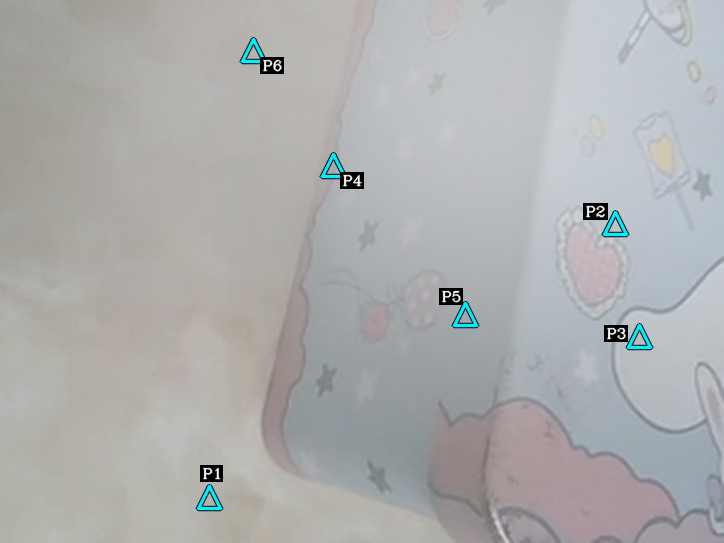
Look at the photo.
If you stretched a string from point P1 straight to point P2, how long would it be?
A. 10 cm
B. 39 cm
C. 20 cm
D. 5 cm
A

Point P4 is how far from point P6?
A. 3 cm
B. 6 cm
A

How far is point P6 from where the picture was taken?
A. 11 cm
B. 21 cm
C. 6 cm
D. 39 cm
B

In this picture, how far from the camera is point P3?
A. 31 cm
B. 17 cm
B

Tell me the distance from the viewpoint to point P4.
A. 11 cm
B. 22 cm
B

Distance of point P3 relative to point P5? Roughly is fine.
3 cm

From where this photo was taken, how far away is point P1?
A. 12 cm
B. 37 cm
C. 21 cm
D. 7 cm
C

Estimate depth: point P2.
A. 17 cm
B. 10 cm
A

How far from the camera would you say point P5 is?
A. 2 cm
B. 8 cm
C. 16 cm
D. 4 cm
C

